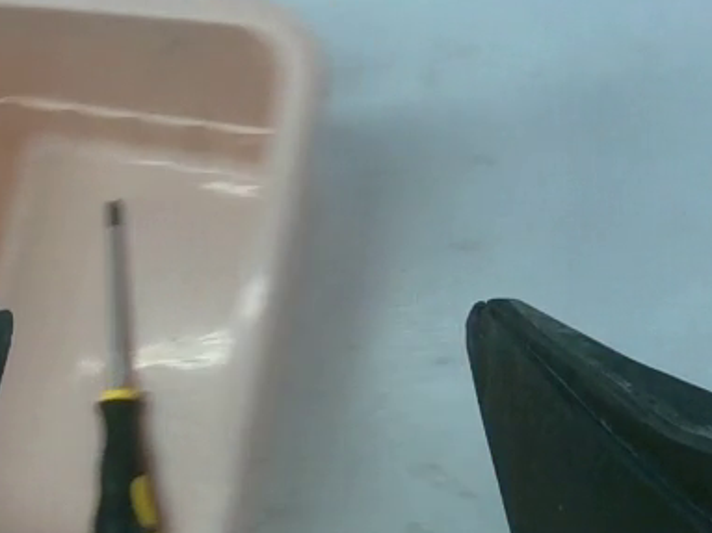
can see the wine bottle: No.
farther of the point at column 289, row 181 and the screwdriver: The screwdriver.
